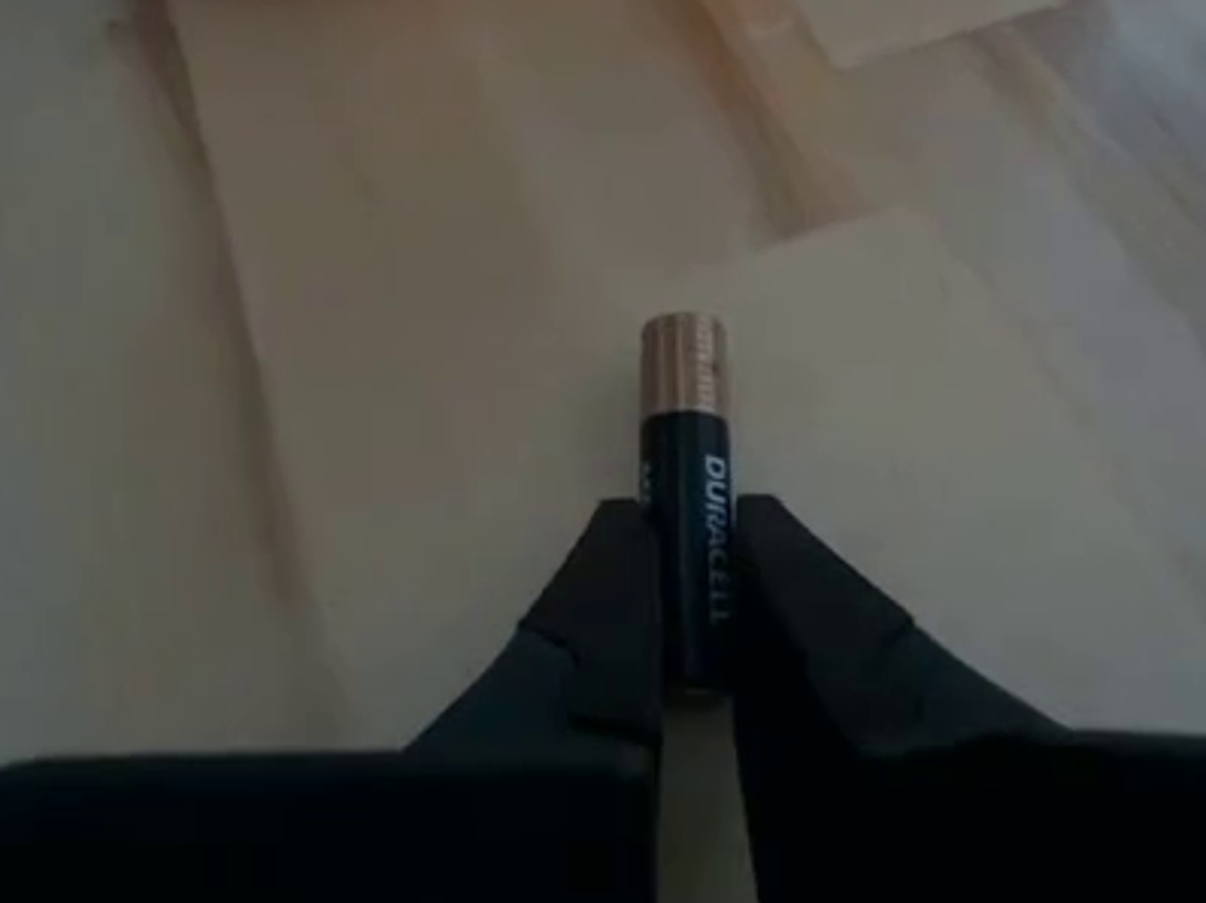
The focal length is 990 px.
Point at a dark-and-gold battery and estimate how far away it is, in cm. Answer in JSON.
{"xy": [683, 340], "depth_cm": 11.4}
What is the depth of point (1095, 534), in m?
0.11
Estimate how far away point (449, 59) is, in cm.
15.1
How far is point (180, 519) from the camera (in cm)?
11.7
